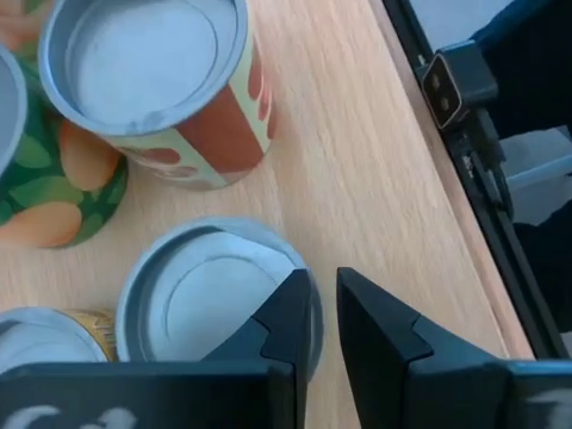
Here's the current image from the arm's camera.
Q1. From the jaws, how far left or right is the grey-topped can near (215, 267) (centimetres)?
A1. left 3.4 cm

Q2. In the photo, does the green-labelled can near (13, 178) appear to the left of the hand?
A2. yep

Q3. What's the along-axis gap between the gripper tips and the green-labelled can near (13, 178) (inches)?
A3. about 0.5 in

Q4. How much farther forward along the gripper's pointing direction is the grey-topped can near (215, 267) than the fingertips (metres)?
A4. about 0.018 m

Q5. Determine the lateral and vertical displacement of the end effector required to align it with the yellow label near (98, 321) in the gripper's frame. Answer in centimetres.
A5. left 7.5 cm, down 2.4 cm

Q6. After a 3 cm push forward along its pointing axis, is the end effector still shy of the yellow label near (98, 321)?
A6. nope

